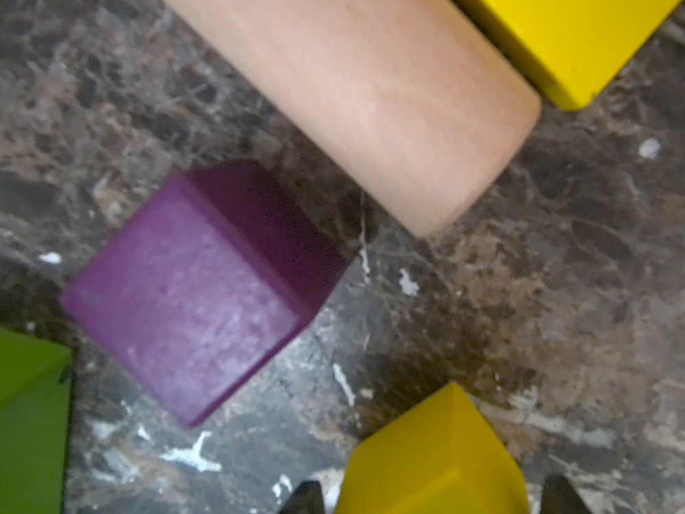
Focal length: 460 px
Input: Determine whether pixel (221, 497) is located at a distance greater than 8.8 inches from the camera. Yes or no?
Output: No.
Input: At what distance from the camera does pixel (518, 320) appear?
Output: Roughly 9.8 centimetres from the viewpoint.
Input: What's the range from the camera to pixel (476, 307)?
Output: Somewhere near 10.0 centimetres.
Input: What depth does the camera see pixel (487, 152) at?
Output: Maybe 6.3 centimetres.
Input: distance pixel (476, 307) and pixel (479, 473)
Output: Approximately 3.1 centimetres.
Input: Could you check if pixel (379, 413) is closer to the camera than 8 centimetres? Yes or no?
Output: No.
